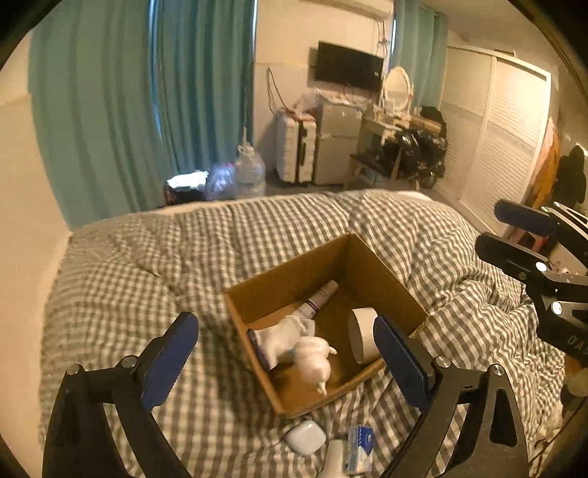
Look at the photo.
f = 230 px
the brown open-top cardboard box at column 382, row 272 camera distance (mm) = 306
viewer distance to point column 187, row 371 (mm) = 259
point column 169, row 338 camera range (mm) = 79
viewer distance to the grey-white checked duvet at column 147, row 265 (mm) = 409
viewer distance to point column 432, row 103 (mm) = 1885
